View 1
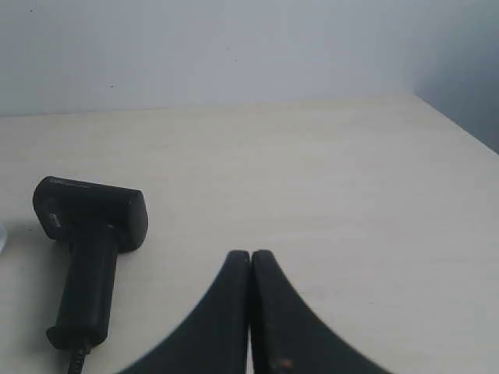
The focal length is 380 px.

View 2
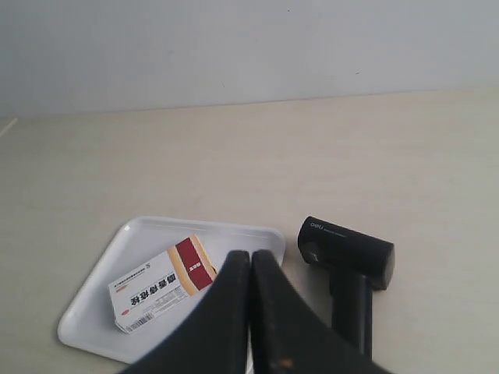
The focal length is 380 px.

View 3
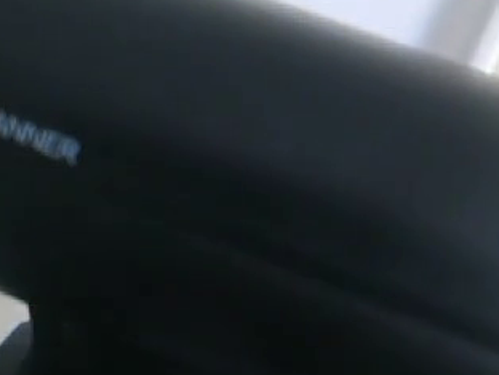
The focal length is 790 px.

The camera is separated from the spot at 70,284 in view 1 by 30.3 cm.
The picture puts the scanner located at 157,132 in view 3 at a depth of 6.9 cm.
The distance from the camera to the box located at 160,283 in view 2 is 43.3 cm.
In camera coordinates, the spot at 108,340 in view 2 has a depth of 43.7 cm.
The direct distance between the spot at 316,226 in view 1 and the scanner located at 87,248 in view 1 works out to 22.5 cm.
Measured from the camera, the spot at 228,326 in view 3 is 7.3 cm away.
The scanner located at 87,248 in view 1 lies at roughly 32.6 cm from the camera.
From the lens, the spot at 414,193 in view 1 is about 46.7 cm away.
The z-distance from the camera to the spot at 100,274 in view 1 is 31.0 cm.
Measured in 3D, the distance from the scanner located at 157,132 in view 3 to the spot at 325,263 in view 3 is 1.9 cm.
